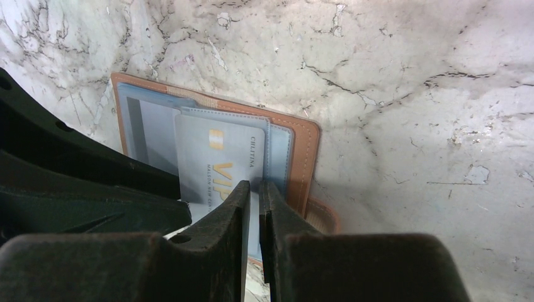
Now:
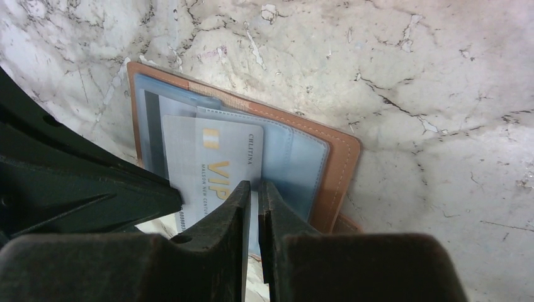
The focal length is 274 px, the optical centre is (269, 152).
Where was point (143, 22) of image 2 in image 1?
[122, 43]
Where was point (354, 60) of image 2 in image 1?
[298, 50]
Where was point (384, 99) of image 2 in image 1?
[327, 81]
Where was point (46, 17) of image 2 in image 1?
[39, 51]
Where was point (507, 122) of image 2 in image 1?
[429, 86]
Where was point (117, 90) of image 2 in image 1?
[105, 109]
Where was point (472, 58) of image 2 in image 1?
[390, 35]
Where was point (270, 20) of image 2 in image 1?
[225, 26]
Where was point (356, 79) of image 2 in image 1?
[302, 67]
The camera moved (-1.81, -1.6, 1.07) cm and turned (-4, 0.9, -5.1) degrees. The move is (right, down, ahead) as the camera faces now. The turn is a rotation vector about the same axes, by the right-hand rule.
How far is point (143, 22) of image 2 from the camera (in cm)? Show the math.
Match in image 1: (122, 43)
Lens distortion: small
Corrected for the turn = (122, 43) rotated by (4, -0.9, 5.1) degrees = (123, 6)
Parallax in x = 123 - 143 = -20 px
Pixels from centre = 123 - 269 = -146 px
Depth = (focal length * move right - pixels from centre * move ahead) / parallax = (274 * (-1.81) - (-146) * 1.07) / (-20) = (-495.94 - (-156.22)) / (-20) = -339.72 / (-20) = 17.0 cm
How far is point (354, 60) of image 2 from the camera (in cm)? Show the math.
Match in image 1: (298, 50)
Lens distortion: small
Corrected for the turn = (298, 50) rotated by (4, -0.9, 5.1) degrees = (304, 31)
Parallax in x = 304 - 354 = -50 px
Pixels from centre = 304 - 269 = 35 px
Depth = (focal length * move right - pixels from centre * move ahead) / parallax = (274 * (-1.81) - 35 * 1.07) / (-50) = (-495.94 - 37.45) / (-50) = -533.39 / (-50) = 10.7 cm
